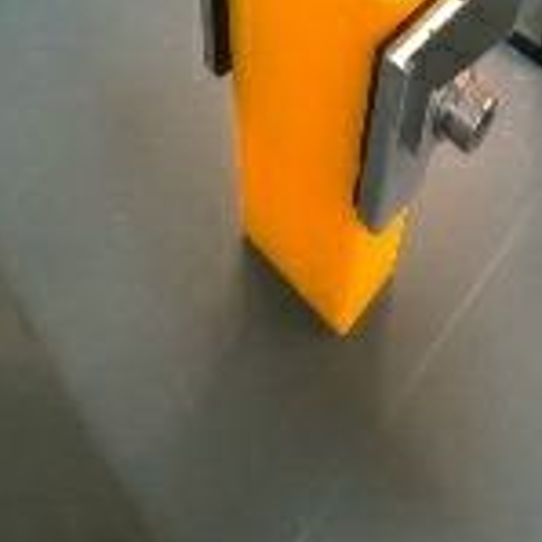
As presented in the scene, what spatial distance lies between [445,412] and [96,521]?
104 mm

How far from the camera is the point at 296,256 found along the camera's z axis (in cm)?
18.2

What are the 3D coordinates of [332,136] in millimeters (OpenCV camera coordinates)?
(15, -24, 136)

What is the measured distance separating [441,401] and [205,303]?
0.262 ft

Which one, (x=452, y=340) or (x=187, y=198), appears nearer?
(x=452, y=340)

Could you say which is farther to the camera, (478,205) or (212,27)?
(478,205)

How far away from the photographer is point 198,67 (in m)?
0.242

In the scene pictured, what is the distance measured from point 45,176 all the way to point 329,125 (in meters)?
0.131

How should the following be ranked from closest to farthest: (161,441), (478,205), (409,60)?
(409,60) → (161,441) → (478,205)

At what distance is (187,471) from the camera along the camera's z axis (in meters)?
0.170

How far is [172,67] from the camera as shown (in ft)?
0.795

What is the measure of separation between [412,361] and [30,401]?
115 millimetres

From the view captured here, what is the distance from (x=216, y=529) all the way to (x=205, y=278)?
63 millimetres

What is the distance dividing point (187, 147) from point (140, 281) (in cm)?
4.8

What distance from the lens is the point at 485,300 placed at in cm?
19.3

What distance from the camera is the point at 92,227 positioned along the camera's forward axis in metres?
0.207

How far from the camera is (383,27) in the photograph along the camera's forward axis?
0.108m

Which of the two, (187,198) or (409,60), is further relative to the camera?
(187,198)

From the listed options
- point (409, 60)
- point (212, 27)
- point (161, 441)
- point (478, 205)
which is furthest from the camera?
point (478, 205)

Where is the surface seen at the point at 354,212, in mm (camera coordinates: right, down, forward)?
(21, -11, 146)

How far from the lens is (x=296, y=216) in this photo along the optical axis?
0.555 feet

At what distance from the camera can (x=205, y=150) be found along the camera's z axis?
8.74 inches

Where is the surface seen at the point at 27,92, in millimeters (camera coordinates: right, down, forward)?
(-103, -57, 237)
